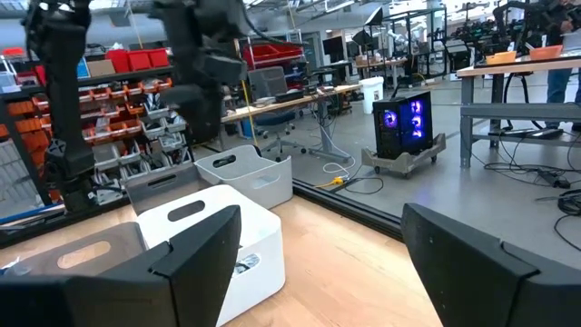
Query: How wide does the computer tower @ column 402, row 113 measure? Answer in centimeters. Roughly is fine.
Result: 54
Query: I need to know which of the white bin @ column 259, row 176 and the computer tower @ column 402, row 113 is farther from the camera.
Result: computer tower
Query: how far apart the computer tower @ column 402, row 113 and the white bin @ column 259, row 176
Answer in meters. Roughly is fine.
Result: 2.23
